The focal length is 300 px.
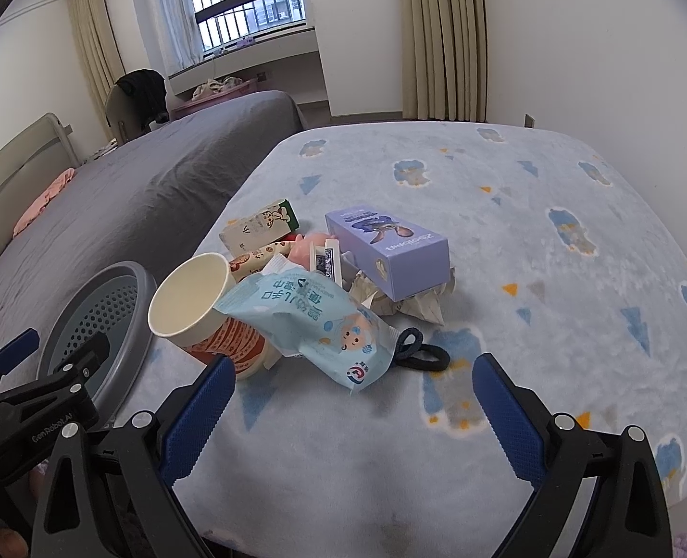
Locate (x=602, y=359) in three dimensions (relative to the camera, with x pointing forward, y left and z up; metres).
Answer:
(0.168, -0.214, -0.066)

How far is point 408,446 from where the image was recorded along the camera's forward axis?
0.167m

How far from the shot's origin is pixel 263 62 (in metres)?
1.775

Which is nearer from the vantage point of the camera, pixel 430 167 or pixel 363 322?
pixel 363 322

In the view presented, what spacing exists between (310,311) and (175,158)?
68.2 centimetres

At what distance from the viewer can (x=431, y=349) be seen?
20.7 cm

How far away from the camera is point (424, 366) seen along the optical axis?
199 mm

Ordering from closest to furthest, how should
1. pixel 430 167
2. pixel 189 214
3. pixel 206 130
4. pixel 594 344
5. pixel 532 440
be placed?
1. pixel 532 440
2. pixel 594 344
3. pixel 430 167
4. pixel 189 214
5. pixel 206 130

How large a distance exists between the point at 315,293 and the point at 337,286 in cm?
1.9

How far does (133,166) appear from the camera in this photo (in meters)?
0.721

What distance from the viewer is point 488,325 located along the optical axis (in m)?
0.217

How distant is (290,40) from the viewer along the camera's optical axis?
161.1 cm

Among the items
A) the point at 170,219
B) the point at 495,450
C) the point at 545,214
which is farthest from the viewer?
the point at 170,219

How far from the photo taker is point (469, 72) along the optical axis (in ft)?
4.371

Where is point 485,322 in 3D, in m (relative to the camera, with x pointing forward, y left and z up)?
(0.219, -0.115, -0.035)

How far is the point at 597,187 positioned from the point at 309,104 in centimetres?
256.0

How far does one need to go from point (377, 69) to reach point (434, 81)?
0.395 metres

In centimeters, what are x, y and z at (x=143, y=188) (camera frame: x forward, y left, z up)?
(52.6, 44.7, 20.1)

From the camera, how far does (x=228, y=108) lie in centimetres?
89.8

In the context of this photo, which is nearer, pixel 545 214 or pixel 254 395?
pixel 254 395

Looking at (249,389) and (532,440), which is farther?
(249,389)

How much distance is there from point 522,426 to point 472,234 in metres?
0.259

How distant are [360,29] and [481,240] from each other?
1.880 m
